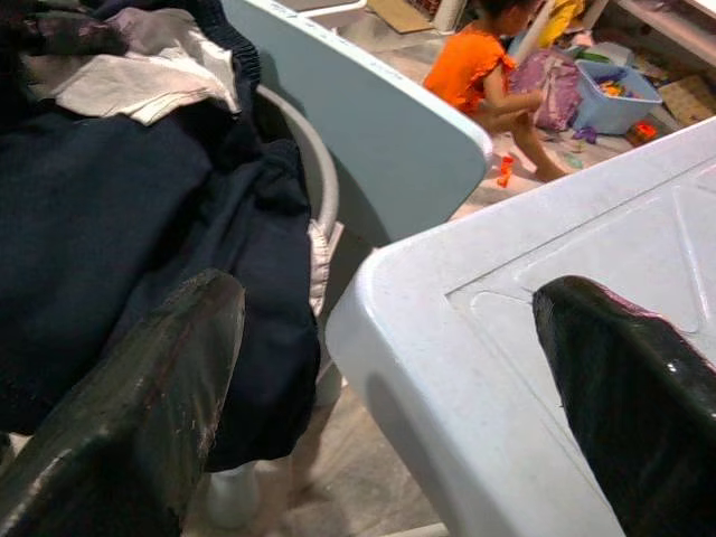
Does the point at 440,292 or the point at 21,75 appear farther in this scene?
the point at 21,75

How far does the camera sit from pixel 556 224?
0.628 ft

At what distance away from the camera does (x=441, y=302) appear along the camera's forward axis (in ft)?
0.481

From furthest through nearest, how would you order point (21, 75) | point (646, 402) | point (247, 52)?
point (247, 52) > point (21, 75) > point (646, 402)

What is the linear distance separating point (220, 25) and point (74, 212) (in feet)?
0.888

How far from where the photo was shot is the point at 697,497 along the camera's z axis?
0.201 ft

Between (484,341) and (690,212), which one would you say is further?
(690,212)

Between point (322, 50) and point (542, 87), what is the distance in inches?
52.87

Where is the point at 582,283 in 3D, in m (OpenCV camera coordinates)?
(0.045, 0.004, 0.091)

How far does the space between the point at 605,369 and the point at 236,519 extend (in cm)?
82.2

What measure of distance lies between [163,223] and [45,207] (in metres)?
0.061

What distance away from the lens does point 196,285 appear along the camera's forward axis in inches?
3.52

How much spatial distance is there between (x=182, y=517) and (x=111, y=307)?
0.203 meters

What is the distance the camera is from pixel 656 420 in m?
0.065

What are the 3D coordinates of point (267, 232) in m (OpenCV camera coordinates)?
(-0.065, -0.023, 0.327)

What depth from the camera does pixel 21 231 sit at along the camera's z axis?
9.54 inches

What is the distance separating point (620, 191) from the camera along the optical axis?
22.3 centimetres

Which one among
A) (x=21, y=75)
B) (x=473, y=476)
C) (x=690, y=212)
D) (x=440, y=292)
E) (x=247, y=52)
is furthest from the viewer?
(x=247, y=52)

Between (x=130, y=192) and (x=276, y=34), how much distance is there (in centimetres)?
28.1

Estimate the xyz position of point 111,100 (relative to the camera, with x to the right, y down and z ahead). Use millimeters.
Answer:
(-163, -108, 299)

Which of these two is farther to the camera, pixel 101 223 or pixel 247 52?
pixel 247 52

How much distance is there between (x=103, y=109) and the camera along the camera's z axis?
29.8cm

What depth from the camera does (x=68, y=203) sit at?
0.835ft
